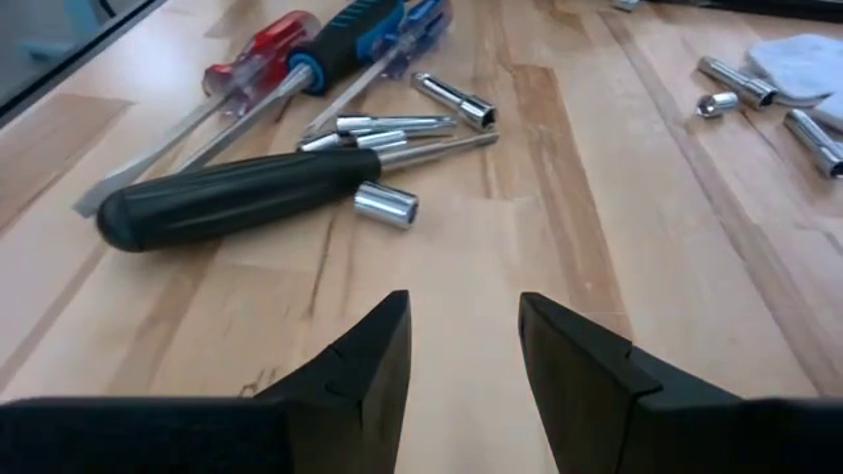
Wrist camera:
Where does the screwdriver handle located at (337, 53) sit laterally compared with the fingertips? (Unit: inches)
2.6 left
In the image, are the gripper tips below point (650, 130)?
yes
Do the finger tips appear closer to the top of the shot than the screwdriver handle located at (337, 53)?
no
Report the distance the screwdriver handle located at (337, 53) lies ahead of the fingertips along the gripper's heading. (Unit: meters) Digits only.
0.193
